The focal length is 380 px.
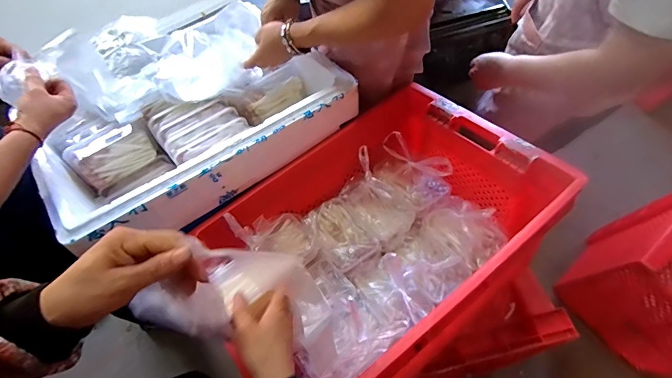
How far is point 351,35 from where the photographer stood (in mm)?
649

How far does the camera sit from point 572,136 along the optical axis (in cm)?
94.7

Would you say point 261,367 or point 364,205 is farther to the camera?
point 364,205

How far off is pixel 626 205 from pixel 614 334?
494 mm

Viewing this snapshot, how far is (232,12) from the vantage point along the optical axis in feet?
2.501

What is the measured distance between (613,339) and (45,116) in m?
1.677

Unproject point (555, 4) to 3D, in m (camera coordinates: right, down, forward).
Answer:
(0.452, -0.380, 0.790)

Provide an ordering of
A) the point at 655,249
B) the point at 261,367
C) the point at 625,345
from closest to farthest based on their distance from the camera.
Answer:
the point at 261,367 < the point at 655,249 < the point at 625,345

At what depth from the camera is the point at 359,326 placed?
2.175 feet

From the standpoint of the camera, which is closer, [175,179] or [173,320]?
[173,320]

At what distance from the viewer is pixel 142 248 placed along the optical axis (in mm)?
323

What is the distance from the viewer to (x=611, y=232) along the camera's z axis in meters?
1.309

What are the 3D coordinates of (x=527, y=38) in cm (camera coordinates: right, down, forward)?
(42.3, -33.1, 84.4)

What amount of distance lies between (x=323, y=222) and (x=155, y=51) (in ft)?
1.785

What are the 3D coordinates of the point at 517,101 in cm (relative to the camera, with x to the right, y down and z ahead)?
(44.5, -21.5, 94.0)

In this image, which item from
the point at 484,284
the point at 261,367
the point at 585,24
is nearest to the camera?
the point at 261,367

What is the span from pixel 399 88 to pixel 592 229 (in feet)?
3.776

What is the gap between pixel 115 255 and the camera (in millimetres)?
314

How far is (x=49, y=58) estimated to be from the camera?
1.993 ft

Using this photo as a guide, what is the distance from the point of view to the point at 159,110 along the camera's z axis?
2.760 ft

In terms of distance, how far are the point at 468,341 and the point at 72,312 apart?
76.4 centimetres

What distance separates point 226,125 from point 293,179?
17.6 centimetres
